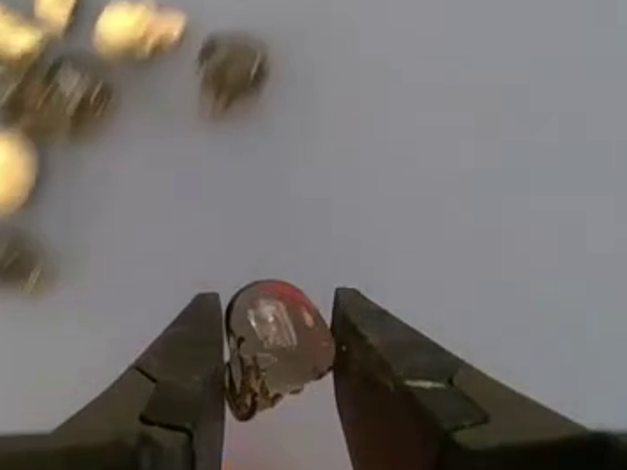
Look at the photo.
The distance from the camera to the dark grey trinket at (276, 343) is 3.8 inches.
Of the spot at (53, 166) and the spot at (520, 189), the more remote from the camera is the spot at (520, 189).
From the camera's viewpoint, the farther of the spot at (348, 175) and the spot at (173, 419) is the spot at (348, 175).
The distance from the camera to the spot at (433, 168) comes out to 7.4 inches.
